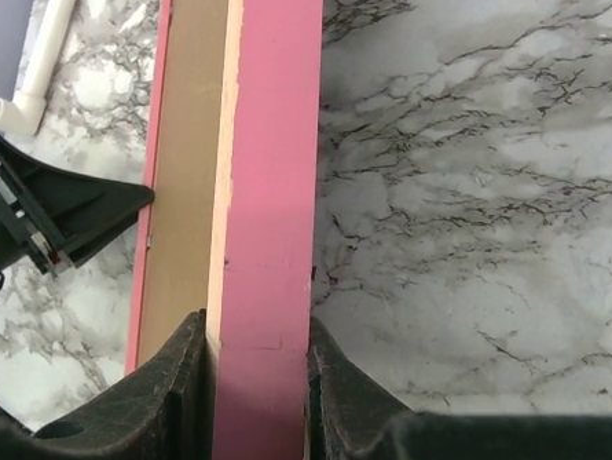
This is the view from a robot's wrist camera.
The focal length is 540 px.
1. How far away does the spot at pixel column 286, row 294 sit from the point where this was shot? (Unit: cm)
Looks like 11.7 centimetres.
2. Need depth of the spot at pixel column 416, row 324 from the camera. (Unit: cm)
About 29.2 centimetres.
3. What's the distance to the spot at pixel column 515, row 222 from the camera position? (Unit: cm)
It's 27.1 centimetres away.
